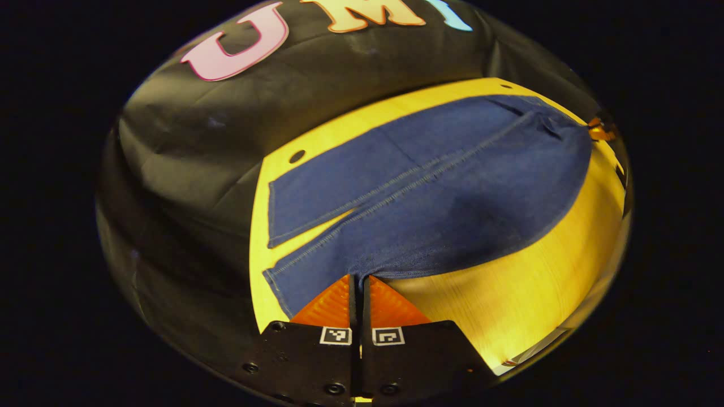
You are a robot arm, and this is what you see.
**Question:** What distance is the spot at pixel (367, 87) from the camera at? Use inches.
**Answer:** ~16.4 inches

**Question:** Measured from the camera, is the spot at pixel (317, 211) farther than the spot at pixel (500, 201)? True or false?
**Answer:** true

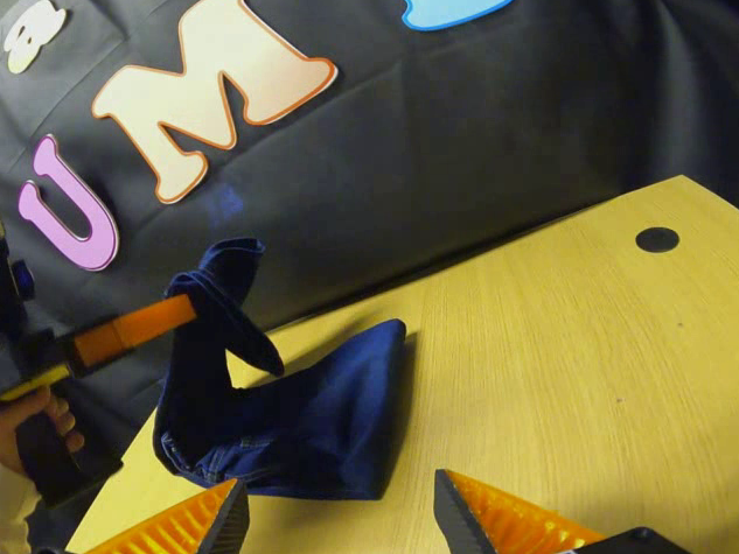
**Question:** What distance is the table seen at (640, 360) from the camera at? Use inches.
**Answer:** ~10.1 inches

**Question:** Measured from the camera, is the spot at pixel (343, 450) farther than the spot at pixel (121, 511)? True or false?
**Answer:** false

